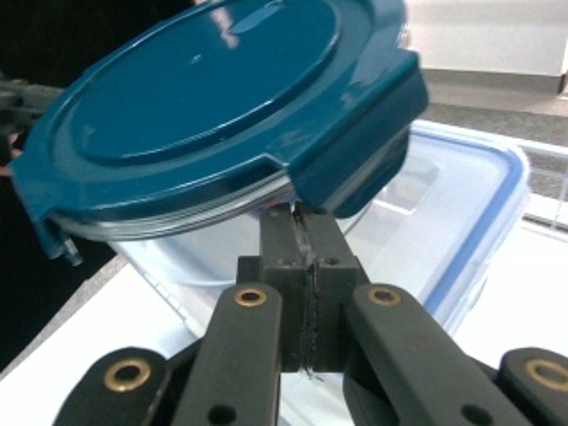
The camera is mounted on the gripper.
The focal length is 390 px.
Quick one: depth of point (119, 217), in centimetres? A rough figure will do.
Estimated at 10 cm.
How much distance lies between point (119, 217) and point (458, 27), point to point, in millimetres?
Somewhere around 1734 mm.
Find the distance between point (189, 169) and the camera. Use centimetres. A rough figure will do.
That's 10 cm.
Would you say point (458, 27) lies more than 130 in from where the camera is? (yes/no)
no
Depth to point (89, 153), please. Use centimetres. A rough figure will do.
I'd estimate 13 cm.
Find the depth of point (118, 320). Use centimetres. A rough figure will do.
The depth is 52 cm.
